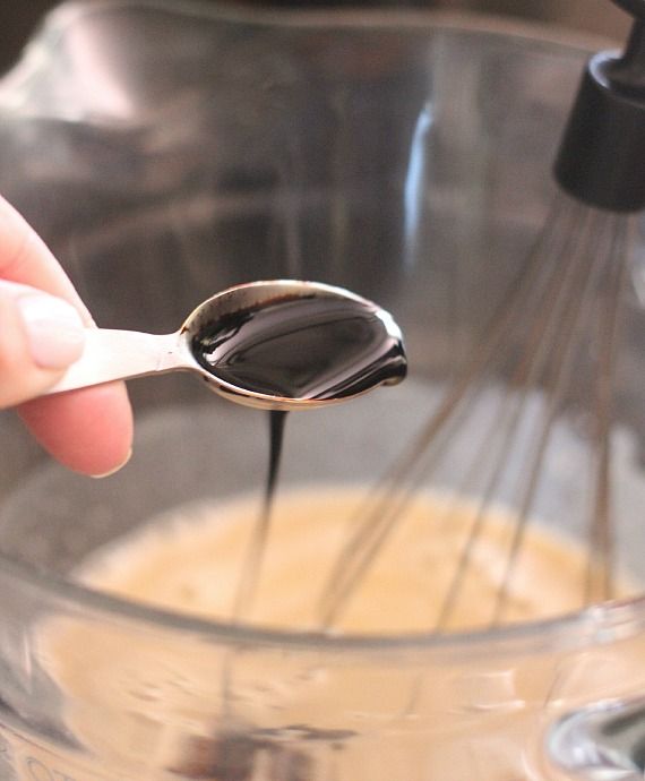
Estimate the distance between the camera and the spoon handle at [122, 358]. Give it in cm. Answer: 27.1
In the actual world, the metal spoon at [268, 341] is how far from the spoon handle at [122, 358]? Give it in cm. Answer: 3.2
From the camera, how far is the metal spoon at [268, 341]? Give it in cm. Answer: 29.3
